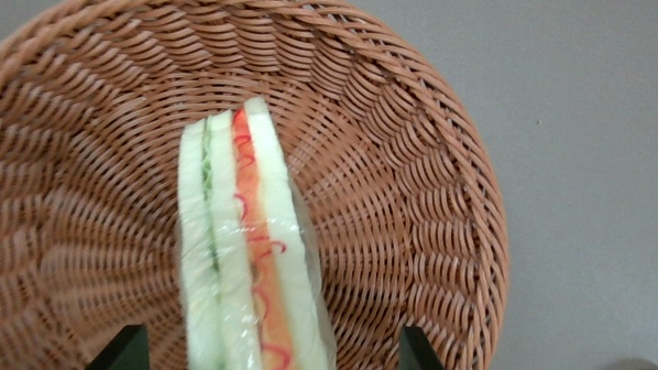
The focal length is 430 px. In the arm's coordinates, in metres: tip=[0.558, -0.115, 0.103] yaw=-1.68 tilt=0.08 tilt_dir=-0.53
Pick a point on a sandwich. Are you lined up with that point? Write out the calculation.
Sandwich: pixel (252, 291)
Spot straight below the gripper: (277, 333)
Gap right in the image ≈ -0.008 m
Gap up in the image ≈ 0.018 m
Image right, in the arm's axes = (cos(yaw), sin(yaw)) = (cos(-1.68), sin(-1.68)) = (-0.109, -0.994)
Image up, in the arm's axes = (-sin(yaw), cos(yaw)) = (0.994, -0.109)
Move = gap right × image right + gap up × image up = -0.008 × (-0.109, -0.994) + 0.018 × (0.994, -0.109) = (0.019, 0.006) m
New position = tip + move = (0.558, -0.115) + (0.019, 0.006) = (0.577, -0.109) m
Distance to move = √(0.019² + 0.006²) = 0.01992 m
Lined up (within 0.02 m)? 0.01992 < 0.02, so yes
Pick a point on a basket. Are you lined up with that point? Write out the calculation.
Basket: pixel (416, 147)
Spot straight below the gripper: (277, 333)
Gap right in the image ≈ 0.073 m
Gap up in the image ≈ 0.071 m
Image right, in the arm's axes = (cos(yaw), sin(yaw)) = (cos(-1.68), sin(-1.68)) = (-0.109, -0.994)
Image up, in the arm's axes = (-sin(yaw), cos(yaw)) = (0.994, -0.109)
Move = gap right × image right + gap up × image up = 0.073 × (-0.109, -0.994) + 0.071 × (0.994, -0.109) = (0.063, -0.080) m
New position = tip + move = (0.558, -0.115) + (0.063, -0.080) = (0.621, -0.195) m
Distance to move = √(0.063² + (-0.080)²) = 0.102 m
Lined up (within 0.02 m)? 0.102 ≥ 0.02, so no
